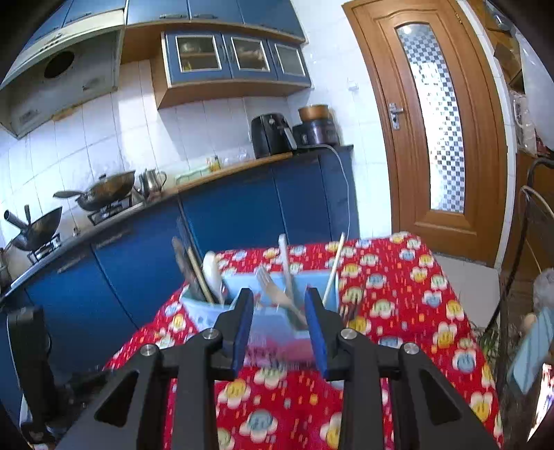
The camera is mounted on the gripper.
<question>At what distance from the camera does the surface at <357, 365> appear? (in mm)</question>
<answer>~60 millimeters</answer>
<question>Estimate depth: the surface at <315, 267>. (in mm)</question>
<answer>~439 millimeters</answer>
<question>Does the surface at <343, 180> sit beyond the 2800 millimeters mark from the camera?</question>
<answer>no</answer>
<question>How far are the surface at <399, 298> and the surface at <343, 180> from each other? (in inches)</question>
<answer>~50 inches</answer>
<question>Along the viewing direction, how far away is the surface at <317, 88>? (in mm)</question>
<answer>~1322 millimeters</answer>
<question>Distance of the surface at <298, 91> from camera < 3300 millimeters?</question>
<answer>yes</answer>
